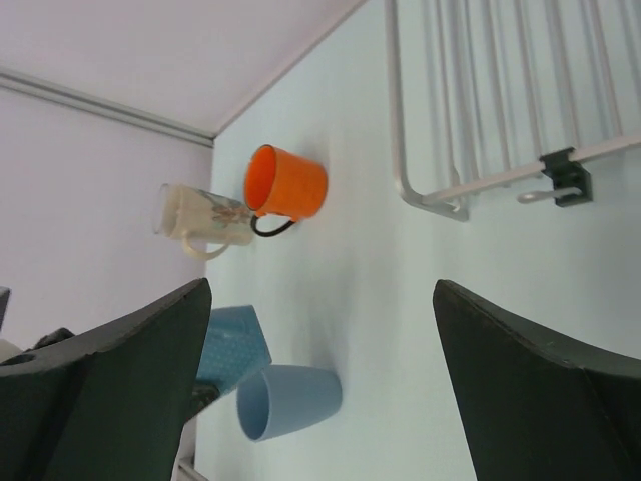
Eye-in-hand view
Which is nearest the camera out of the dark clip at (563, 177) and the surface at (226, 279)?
the dark clip at (563, 177)

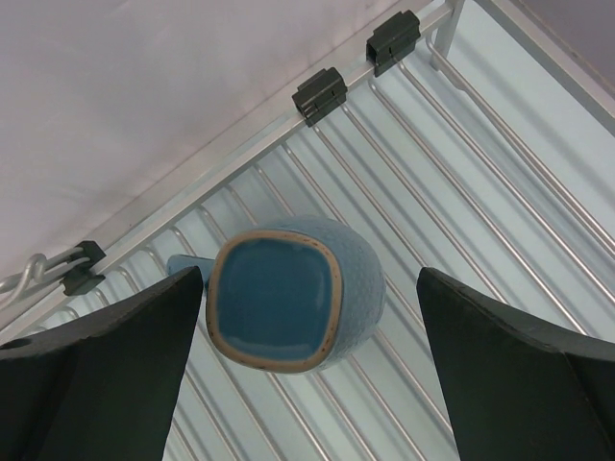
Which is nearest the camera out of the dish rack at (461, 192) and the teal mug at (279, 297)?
the teal mug

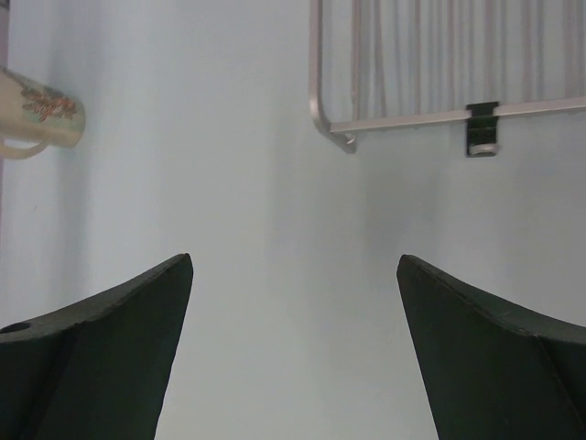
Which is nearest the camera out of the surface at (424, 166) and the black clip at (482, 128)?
the black clip at (482, 128)

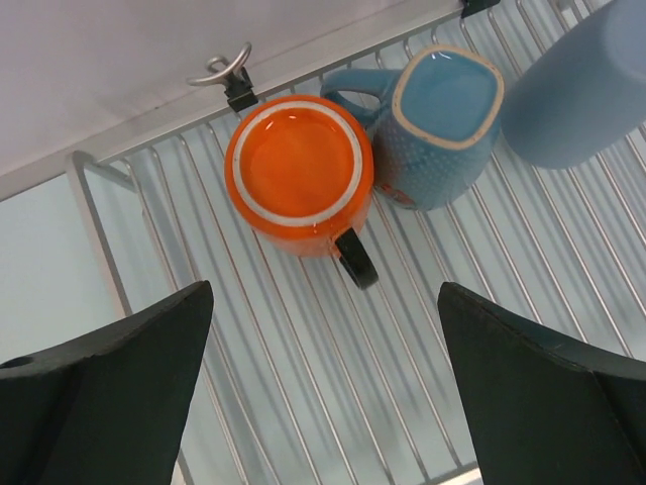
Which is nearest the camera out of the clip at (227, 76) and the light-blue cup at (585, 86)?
the light-blue cup

